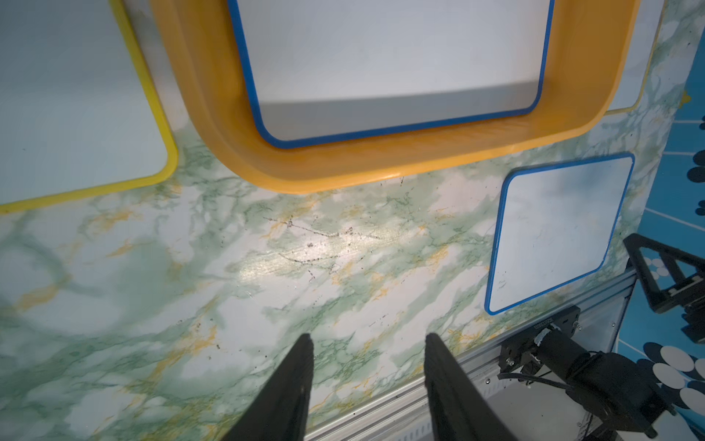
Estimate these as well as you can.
Checking alignment with the blue strip at pixel (331, 138): does the arm go left or right? -> Left.
How far should the end effector advance along its axis to be level with the blue-framed whiteboard at pixel (363, 68)? -> 16.1 centimeters.
My hand camera: how far up or down to the blue-framed whiteboard at pixel (363, 68) from my aim? -> Up by 9.1 centimeters.
Would the blue strip at pixel (331, 138) remain out ahead of the end effector after it moves 7 centimeters forward? Reply YES or NO. -> YES.
